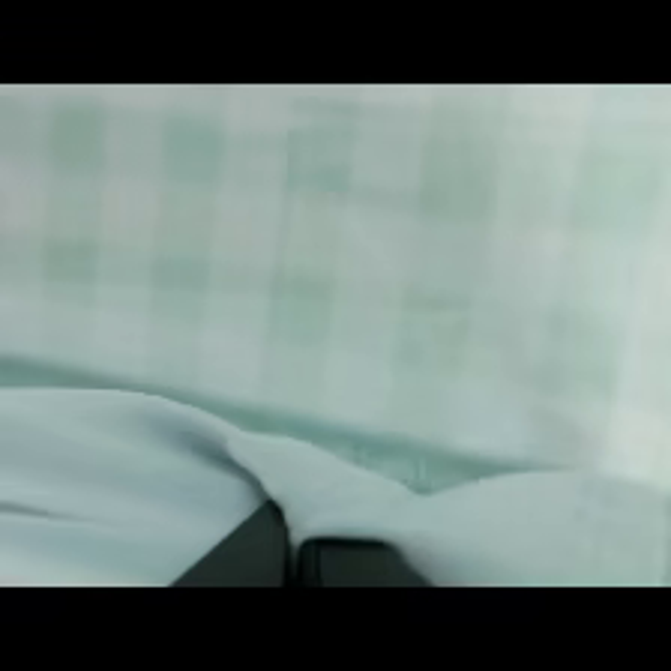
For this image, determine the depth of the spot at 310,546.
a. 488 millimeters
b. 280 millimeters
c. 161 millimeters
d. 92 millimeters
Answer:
c
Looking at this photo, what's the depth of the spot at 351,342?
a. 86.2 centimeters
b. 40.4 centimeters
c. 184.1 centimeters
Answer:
b
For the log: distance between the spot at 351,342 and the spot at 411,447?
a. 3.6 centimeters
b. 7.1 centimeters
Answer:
b
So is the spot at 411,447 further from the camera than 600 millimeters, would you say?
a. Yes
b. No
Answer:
b
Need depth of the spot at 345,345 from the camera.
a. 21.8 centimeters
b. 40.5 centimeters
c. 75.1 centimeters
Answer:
b
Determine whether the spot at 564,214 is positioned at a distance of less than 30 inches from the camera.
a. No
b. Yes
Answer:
b
